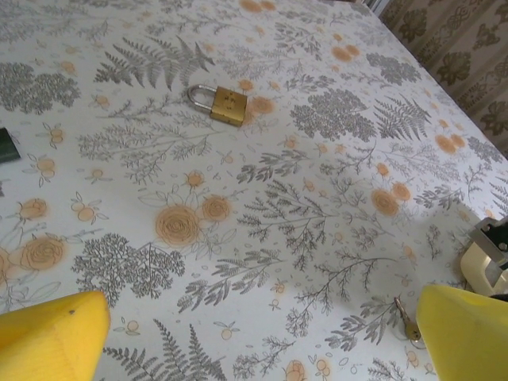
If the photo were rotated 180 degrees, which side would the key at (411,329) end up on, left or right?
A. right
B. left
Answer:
B. left
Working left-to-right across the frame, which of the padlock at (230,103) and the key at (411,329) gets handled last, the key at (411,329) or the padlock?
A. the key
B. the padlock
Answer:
A. the key
